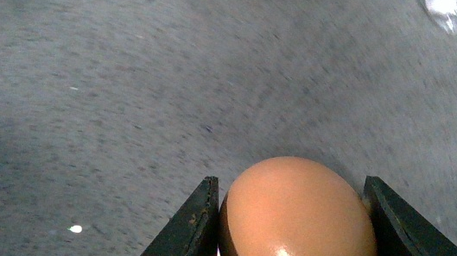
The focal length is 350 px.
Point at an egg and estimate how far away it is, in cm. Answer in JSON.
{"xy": [299, 232], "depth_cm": 7.8}
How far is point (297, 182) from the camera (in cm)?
8.6
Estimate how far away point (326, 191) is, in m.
0.085
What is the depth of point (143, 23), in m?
0.269
